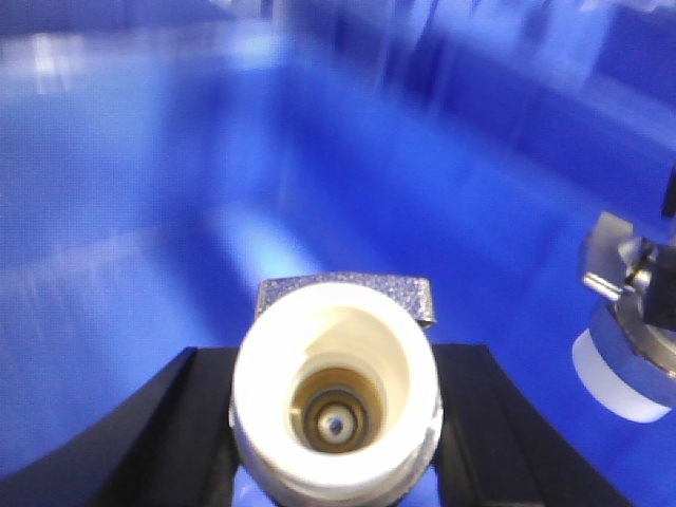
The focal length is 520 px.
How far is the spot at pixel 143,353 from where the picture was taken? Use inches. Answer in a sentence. From the lens, the spot at pixel 143,353 is about 13.7 inches away.
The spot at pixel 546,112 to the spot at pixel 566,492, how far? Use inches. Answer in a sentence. The distance separating the spot at pixel 546,112 and the spot at pixel 566,492 is roughly 17.2 inches.
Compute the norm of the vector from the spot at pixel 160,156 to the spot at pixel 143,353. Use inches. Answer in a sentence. Measured point to point, the spot at pixel 160,156 and the spot at pixel 143,353 are 5.9 inches apart.
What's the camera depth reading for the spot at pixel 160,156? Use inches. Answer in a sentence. The depth of the spot at pixel 160,156 is 15.9 inches.
